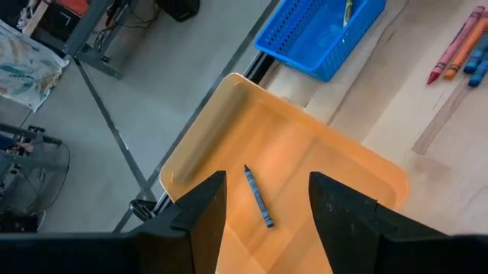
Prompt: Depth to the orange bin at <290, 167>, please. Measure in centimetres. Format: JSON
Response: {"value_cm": 31.4}

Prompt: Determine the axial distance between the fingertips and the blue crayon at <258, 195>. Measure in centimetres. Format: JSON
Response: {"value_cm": 17.8}

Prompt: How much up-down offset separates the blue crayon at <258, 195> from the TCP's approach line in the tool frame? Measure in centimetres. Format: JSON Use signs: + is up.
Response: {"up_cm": -12.2}

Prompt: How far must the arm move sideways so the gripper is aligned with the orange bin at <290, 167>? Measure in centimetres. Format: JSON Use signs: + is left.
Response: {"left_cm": -4.5}

